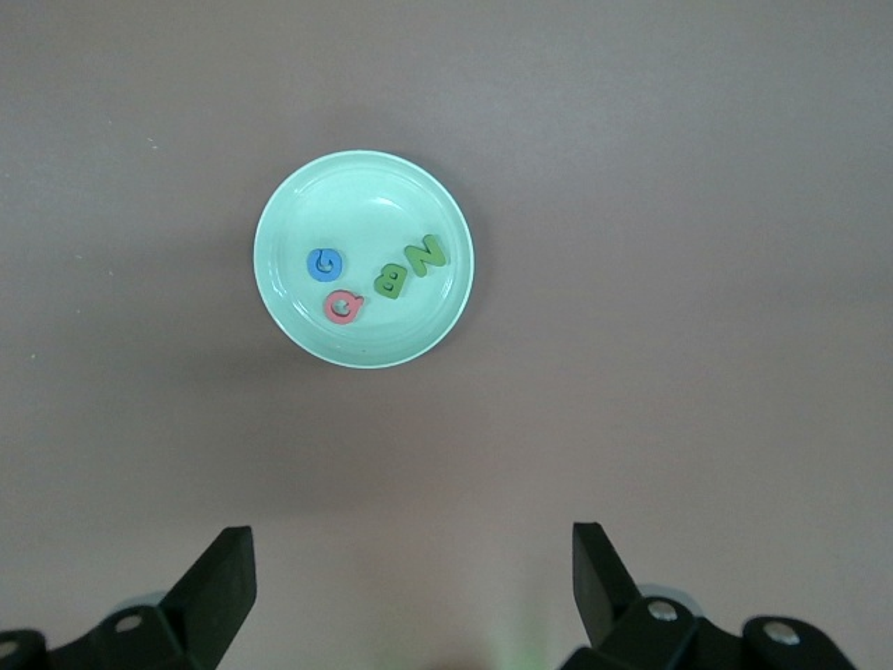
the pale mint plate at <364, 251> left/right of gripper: Left.
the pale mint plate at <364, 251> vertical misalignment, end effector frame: Up: 9.9 centimetres.
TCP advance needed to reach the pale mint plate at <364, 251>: 35.8 centimetres.
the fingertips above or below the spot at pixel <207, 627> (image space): Above.
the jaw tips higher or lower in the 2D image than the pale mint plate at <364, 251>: Lower.
